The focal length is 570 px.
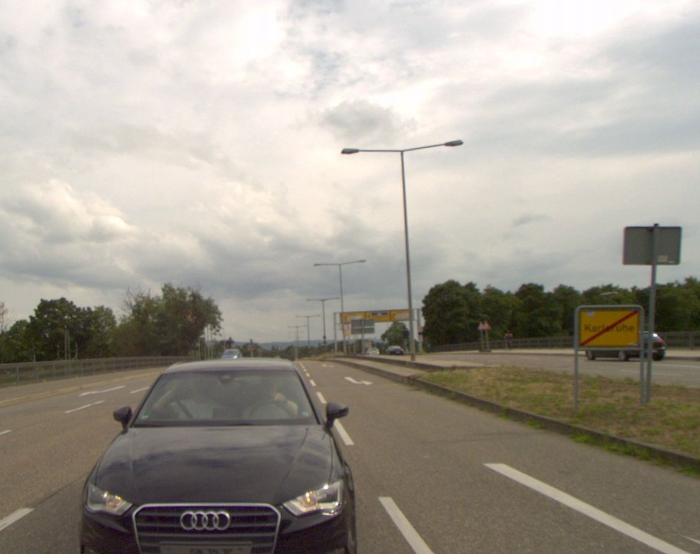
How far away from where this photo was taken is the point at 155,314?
75.0 metres

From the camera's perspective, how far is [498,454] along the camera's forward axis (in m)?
8.34

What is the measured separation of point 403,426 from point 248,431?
6.31m

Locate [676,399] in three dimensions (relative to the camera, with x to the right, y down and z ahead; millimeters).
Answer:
(5455, 2220, 11190)

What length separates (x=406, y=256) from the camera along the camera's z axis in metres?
28.3

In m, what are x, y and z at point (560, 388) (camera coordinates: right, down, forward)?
(4.60, 2.62, 14.19)

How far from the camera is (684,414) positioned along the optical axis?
991 centimetres

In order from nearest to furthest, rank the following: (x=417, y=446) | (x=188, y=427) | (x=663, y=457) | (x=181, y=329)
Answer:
1. (x=188, y=427)
2. (x=663, y=457)
3. (x=417, y=446)
4. (x=181, y=329)

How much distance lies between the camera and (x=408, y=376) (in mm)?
20983

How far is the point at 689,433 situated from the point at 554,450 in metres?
1.61

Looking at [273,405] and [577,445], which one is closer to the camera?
[273,405]

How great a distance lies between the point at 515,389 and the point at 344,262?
5024cm

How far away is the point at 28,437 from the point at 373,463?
707 centimetres

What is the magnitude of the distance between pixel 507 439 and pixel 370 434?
84.3 inches

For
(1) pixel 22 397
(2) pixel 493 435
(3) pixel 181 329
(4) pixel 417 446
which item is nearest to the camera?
(4) pixel 417 446

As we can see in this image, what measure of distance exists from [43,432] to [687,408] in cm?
1173

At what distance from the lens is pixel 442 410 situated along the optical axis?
13262mm

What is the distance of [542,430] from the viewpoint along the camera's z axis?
32.8 feet

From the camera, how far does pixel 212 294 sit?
2702 inches

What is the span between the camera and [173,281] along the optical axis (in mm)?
68849

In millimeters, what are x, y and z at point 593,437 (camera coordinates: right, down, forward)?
(3363, 2358, 8941)

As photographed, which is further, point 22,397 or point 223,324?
point 223,324

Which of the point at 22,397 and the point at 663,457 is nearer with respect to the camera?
the point at 663,457
